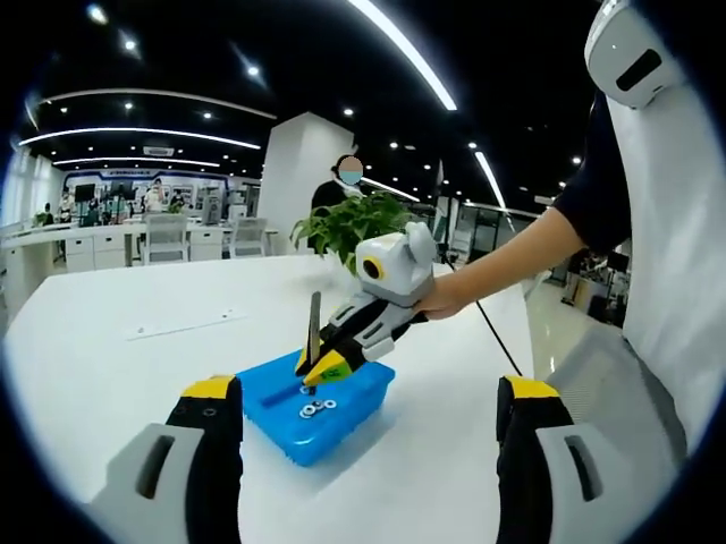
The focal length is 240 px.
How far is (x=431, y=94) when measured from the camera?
2483 mm

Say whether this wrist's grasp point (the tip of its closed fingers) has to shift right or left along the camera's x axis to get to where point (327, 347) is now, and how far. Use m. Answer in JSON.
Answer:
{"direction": "left", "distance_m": 0.047}

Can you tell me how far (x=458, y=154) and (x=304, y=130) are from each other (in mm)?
2926

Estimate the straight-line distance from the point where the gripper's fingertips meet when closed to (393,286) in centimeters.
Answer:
13.1

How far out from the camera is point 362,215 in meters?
0.703

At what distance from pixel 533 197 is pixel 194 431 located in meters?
6.246

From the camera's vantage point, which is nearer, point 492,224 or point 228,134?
point 228,134

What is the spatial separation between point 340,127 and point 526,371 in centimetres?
411.5

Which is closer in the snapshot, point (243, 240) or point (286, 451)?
point (286, 451)

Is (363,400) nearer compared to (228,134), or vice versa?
(363,400)

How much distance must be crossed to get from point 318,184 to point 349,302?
3.465 metres

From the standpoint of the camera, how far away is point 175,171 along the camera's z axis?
152.30 inches

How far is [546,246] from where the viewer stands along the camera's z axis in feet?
0.796

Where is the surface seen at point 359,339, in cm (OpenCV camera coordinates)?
(-0.9, 6.6, 23.1)

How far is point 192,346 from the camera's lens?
1.017ft

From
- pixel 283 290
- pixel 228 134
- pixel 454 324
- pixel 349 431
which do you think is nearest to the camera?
pixel 349 431

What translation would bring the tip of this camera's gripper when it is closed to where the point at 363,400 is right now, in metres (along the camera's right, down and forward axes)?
(-0.008, 0.079, 0.116)

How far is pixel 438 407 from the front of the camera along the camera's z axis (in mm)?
284

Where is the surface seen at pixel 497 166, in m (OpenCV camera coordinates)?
(2.628, -2.171, 4.012)

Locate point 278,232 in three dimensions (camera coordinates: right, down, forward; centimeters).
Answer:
(-116.0, -51.6, 292.5)

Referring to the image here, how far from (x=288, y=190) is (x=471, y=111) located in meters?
2.892

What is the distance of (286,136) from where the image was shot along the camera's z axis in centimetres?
317.6

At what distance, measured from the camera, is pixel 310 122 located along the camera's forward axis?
2.979 metres

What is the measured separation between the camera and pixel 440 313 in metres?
0.281

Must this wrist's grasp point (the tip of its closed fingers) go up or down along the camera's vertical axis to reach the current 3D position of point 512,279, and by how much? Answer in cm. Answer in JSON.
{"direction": "up", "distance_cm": 5.0}

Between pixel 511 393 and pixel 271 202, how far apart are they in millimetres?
3803

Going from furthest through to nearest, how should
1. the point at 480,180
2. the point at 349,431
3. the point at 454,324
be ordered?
the point at 480,180 > the point at 454,324 > the point at 349,431
